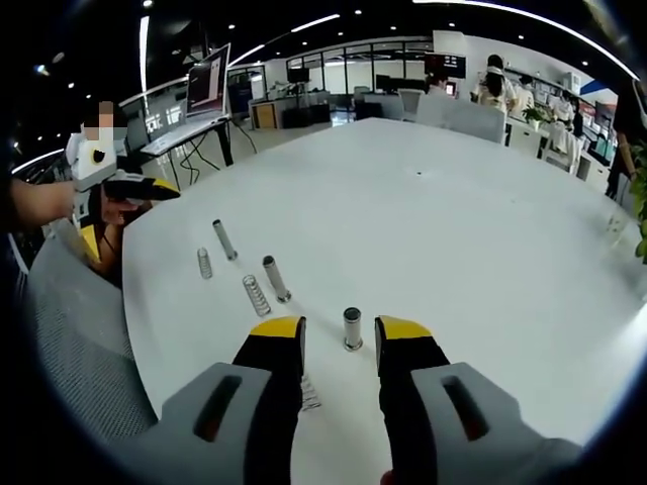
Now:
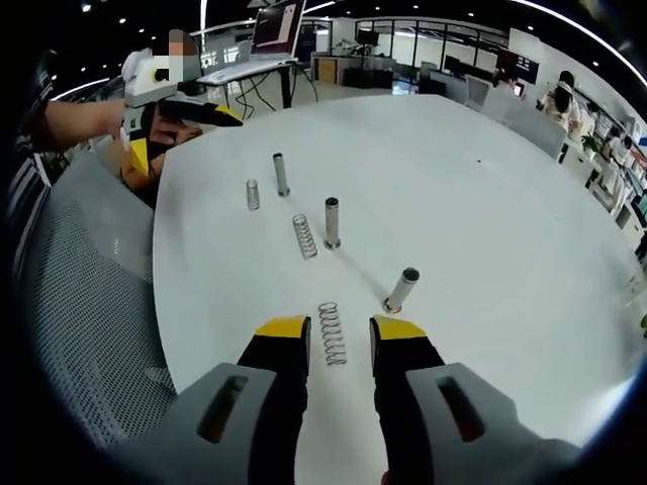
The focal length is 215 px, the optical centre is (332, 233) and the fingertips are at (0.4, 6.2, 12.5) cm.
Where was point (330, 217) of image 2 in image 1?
[271, 275]
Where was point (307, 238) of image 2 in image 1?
[259, 297]
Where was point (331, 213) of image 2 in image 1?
[271, 271]
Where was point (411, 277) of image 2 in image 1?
[353, 316]
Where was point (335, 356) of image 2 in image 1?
[308, 401]
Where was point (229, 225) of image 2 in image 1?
[188, 298]
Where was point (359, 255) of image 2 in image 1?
[309, 302]
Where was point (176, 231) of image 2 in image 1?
[143, 310]
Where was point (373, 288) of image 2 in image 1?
[330, 331]
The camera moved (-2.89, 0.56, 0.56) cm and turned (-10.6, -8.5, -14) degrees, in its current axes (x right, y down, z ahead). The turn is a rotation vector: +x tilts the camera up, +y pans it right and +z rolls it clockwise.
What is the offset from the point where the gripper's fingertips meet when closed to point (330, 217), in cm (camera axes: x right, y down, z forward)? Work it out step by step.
Match in image 1: (271, 275)
Lens distortion: too large to triangulate
Depth ≈ 19.2 cm
Right of the camera = (x - centre x) · depth / focal length = (330 - 332) · 19.2 / 215 = -0.2 cm
Down from the camera = (y - centre y) · depth / focal length = (217 - 233) · 19.2 / 215 = -1.4 cm
From the fingertips = (right, down, depth) - fingertips = (-0.2, -1.4, 19.2) - (0.4, 6.2, 12.5) = (-0.6, -7.6, 6.7) cm
Between the fingers? no
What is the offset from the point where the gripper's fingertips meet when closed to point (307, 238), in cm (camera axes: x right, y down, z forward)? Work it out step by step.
Match in image 1: (259, 297)
Lens distortion: too large to triangulate
Depth ≈ 22.8 cm
Right of the camera = (x - centre x) · depth / focal length = (307 - 332) · 22.8 / 215 = -2.7 cm
Down from the camera = (y - centre y) · depth / focal length = (238 - 233) · 22.8 / 215 = 0.5 cm
From the fingertips = (right, down, depth) - fingertips = (-2.7, 0.5, 22.8) - (0.4, 6.2, 12.5) = (-3.1, -5.7, 10.3) cm
Between the fingers? no
